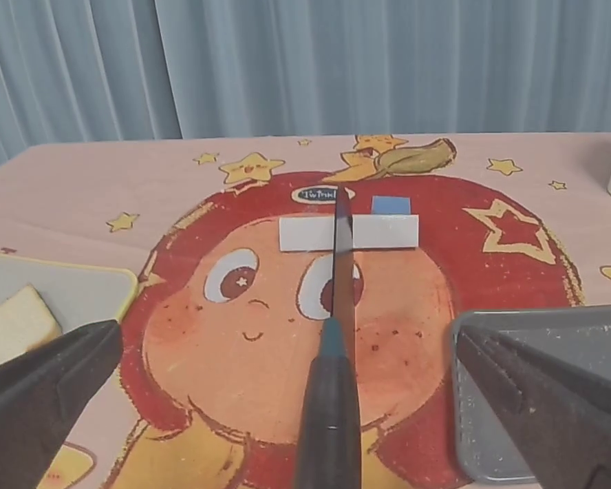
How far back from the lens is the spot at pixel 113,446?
The depth is 0.183 m.

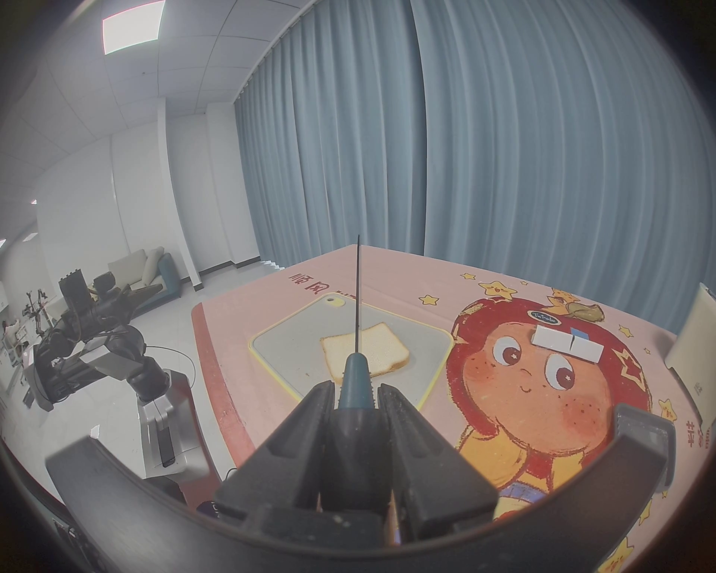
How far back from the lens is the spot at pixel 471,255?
The depth is 0.896 m.

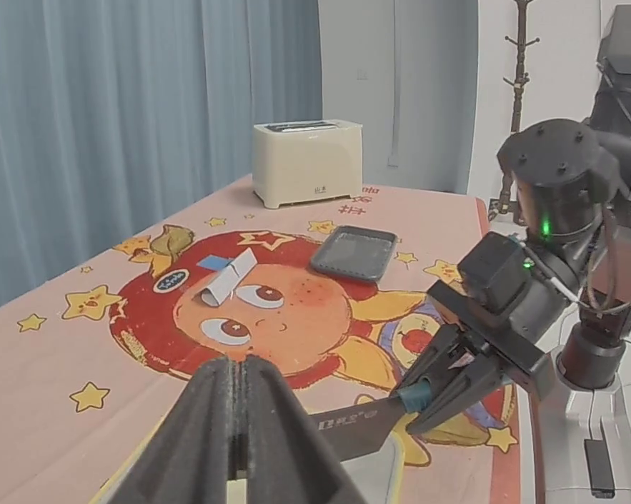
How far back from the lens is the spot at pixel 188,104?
The depth is 1.376 m.

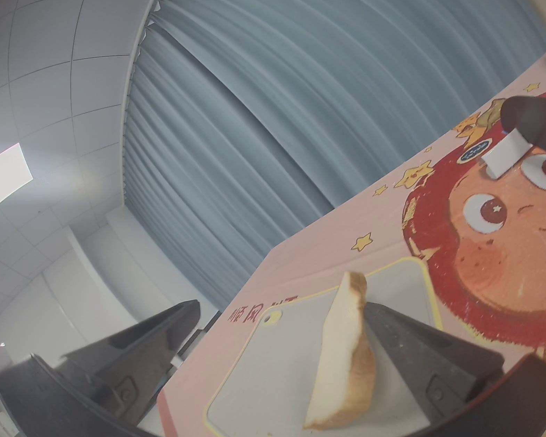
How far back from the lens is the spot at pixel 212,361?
The depth is 0.266 m.

